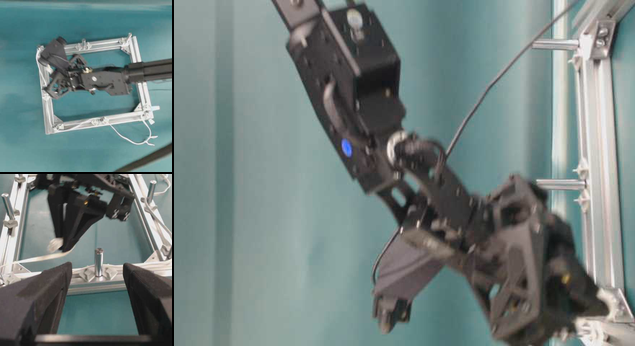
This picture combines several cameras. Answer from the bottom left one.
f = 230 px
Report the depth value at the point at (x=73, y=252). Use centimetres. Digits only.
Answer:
42.8
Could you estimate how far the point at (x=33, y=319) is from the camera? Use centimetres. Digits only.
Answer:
9.0
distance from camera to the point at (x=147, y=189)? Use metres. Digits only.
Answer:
0.509
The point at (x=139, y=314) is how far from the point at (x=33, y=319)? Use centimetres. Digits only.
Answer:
6.6
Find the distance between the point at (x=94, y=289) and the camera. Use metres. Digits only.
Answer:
0.359
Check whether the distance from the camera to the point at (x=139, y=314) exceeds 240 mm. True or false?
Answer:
false
